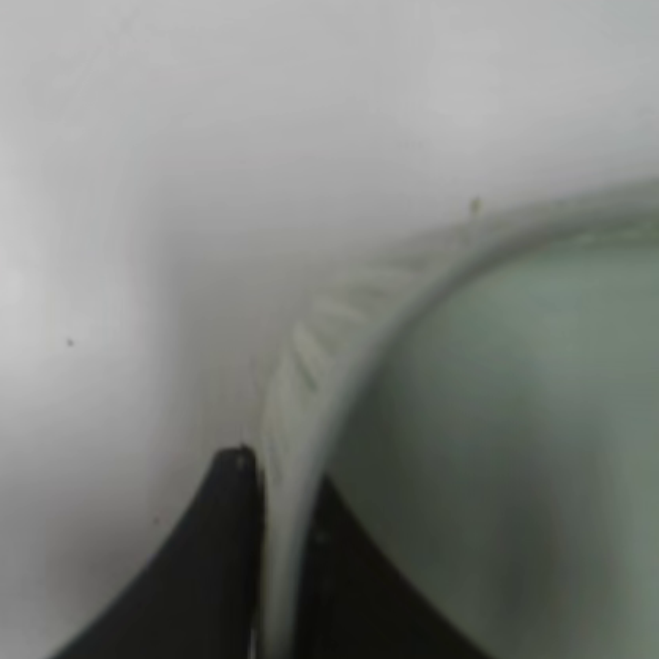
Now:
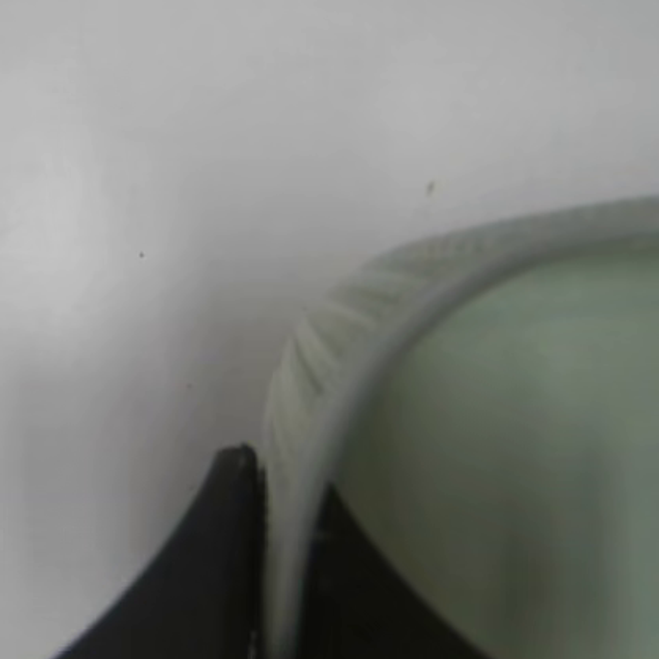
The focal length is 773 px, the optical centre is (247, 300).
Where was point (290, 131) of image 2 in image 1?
[298, 155]
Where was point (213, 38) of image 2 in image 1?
[174, 26]
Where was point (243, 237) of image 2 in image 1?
[239, 314]
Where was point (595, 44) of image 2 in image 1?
out of view
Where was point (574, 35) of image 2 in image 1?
out of view
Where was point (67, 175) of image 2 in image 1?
out of view
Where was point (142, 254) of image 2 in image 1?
[94, 351]
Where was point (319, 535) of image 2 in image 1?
on the gripper
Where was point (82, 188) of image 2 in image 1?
out of view
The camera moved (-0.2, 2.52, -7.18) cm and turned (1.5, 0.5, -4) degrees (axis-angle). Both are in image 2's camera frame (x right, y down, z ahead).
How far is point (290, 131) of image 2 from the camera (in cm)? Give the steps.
Same point in image 1: (298, 155)
Lens distortion: small
Corrected for the turn = (298, 155) rotated by (-1.5, -0.5, 4) degrees = (300, 180)
Shift in y = 180 - 131 = 49 px
Pixels from centre = 180 - 300 = -120 px
Depth = (focal length * move down - pixels from centre * move ahead) / shift = (773 * 2.52 - (-120) * (-7.18)) / 49 = (1947.96 - 861.6) / 49 = 1086.36 / 49 = 22.2 cm
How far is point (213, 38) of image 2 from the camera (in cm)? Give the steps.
Same point in image 1: (174, 26)
Lens distortion: small
Corrected for the turn = (174, 26) rotated by (-1.5, -0.5, 4) degrees = (186, 44)
Shift in x = 186 - 213 = -27 px
Pixels from centre = 186 - 247 = -61 px
Depth = (focal length * move right - pixels from centre * move ahead) / shift = (773 * (-0.2) - (-61) * (-7.18)) / (-27) = (-154.6 - 437.98) / (-27) = -592.58 / (-27) = 21.9 cm
